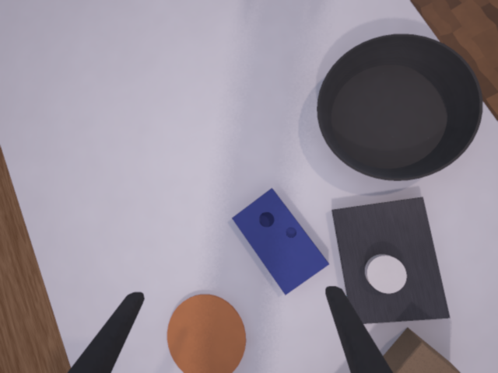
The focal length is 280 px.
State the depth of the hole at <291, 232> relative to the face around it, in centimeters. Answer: 0.3
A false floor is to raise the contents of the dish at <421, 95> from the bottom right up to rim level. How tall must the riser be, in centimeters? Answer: 2.7
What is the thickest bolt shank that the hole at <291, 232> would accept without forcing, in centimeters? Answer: 1.1
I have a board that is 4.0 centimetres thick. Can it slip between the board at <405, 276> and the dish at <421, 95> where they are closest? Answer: No.
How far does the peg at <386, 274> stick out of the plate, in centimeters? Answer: 1.0
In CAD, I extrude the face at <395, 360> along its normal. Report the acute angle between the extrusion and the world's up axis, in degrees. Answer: 90
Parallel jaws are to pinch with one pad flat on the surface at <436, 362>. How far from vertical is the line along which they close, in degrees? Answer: 1
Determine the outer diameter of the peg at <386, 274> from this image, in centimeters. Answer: 3.3
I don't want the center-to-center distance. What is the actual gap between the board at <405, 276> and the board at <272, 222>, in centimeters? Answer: 1.1
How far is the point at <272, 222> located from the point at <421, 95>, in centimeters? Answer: 19.6
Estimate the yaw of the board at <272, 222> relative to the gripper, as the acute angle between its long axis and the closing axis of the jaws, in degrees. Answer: 56
